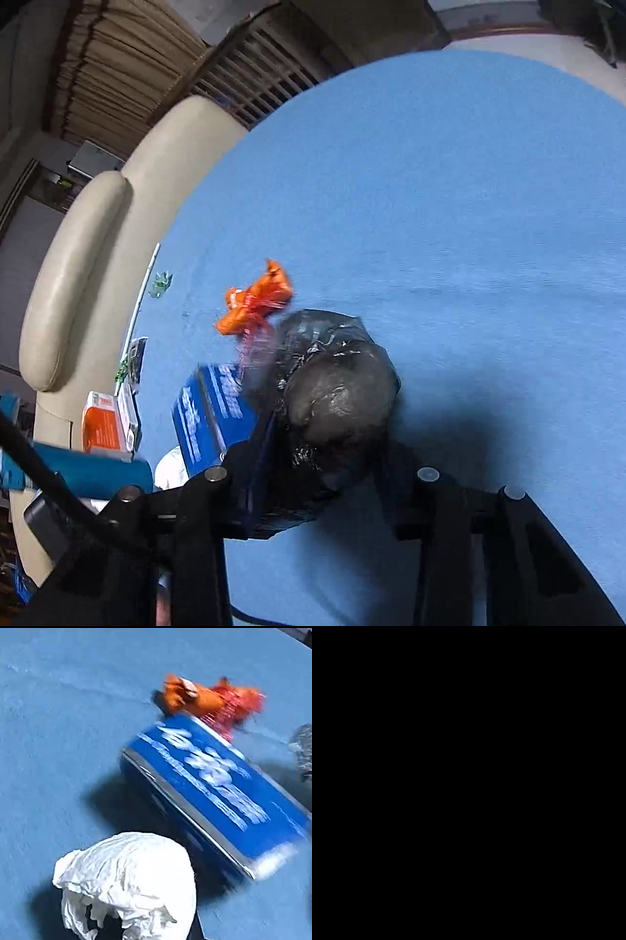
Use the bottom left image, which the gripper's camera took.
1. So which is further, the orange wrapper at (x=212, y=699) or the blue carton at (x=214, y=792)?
The orange wrapper.
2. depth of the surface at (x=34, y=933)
About 11.8 centimetres.
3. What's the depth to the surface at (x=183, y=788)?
About 13.1 centimetres.
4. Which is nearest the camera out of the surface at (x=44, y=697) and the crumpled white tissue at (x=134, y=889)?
The crumpled white tissue at (x=134, y=889).
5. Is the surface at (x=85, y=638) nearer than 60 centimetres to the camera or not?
Yes.
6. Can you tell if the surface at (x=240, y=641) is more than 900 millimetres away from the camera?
No.
